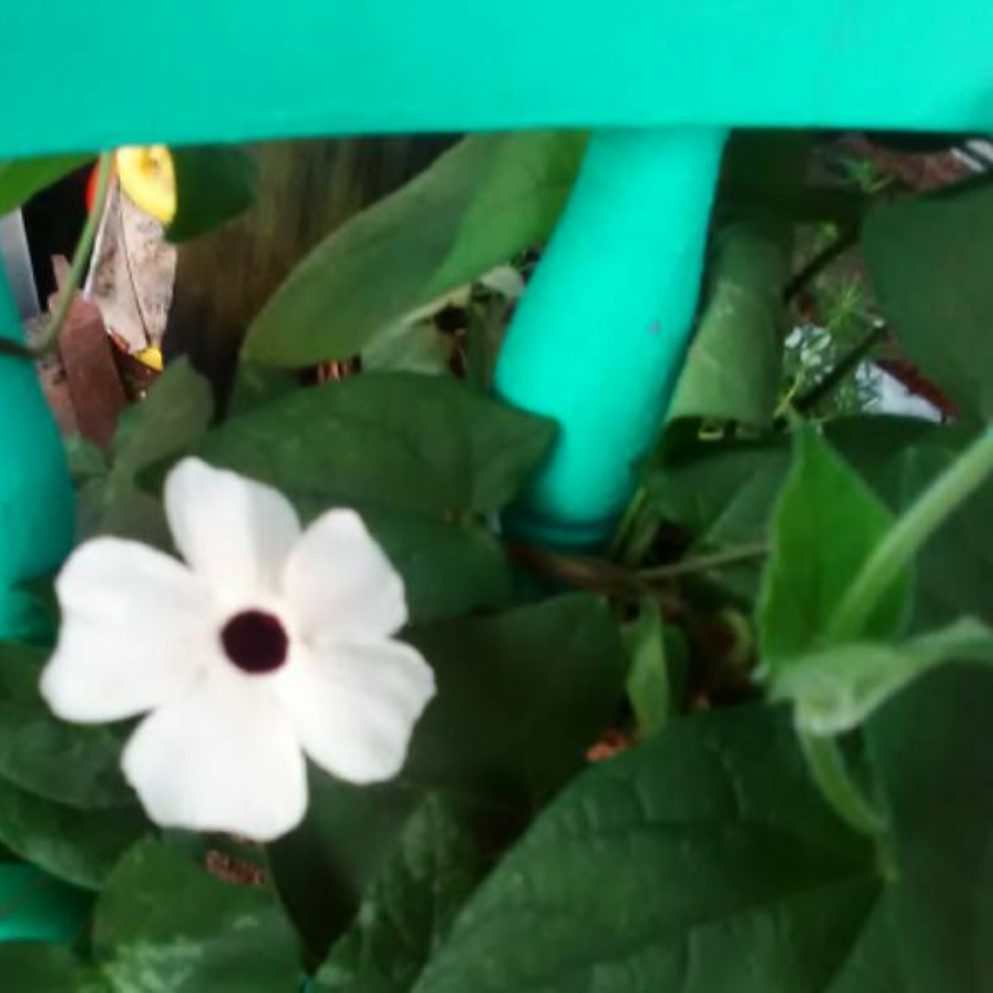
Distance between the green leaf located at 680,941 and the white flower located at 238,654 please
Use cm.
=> 5.7 centimeters
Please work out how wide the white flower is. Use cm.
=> 3.8 centimeters
